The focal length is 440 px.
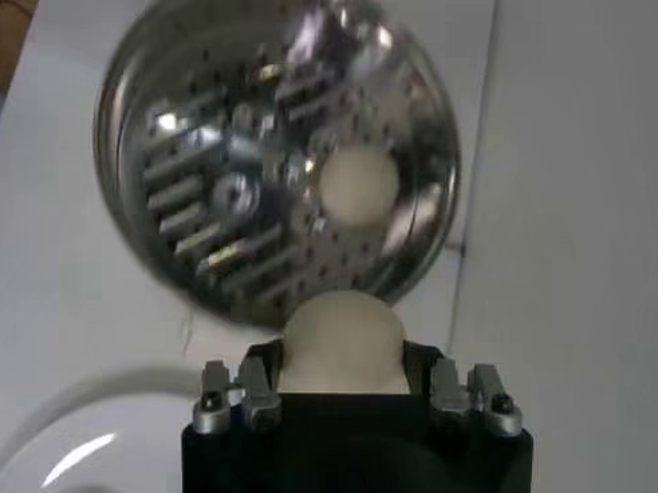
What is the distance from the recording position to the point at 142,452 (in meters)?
0.477

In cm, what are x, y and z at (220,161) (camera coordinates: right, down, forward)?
(-10.0, -7.8, 40.3)

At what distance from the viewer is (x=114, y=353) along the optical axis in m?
0.485

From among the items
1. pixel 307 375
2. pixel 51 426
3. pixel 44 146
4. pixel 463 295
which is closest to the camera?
pixel 307 375

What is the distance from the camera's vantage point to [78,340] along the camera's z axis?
18.75 inches

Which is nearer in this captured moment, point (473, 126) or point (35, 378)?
point (35, 378)

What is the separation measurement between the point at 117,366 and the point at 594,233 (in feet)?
1.856

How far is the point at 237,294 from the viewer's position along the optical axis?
0.392 metres

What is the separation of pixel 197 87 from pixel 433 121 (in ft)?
0.708

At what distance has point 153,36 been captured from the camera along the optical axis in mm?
342

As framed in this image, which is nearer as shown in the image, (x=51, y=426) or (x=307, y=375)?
(x=307, y=375)

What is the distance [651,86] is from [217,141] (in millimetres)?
491

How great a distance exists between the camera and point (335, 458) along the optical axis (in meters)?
0.130

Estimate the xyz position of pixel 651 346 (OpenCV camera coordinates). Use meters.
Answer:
(0.343, 0.106, 0.468)

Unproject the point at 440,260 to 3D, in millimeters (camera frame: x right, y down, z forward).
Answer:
(156, 20, 620)

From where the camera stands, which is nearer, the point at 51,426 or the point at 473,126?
the point at 51,426

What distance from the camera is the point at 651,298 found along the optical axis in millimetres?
474

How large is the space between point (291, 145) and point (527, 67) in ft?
1.267

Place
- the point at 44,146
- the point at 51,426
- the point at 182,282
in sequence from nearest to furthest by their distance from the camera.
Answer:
the point at 182,282, the point at 51,426, the point at 44,146

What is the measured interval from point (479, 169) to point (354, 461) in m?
0.591

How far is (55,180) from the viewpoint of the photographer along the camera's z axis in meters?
0.488

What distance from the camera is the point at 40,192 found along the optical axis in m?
0.482

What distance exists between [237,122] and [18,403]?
375mm
